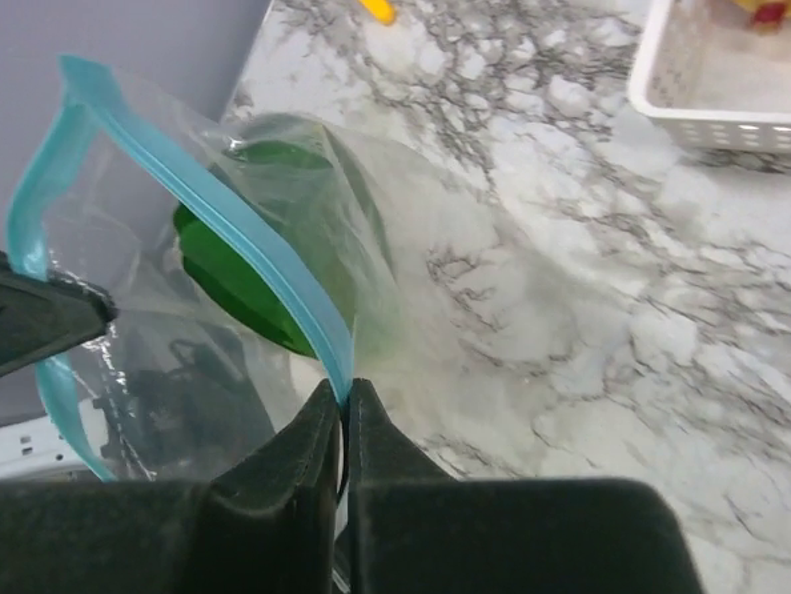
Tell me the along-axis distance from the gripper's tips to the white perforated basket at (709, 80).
24.8 centimeters
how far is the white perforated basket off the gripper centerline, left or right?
22.7 centimeters to the right
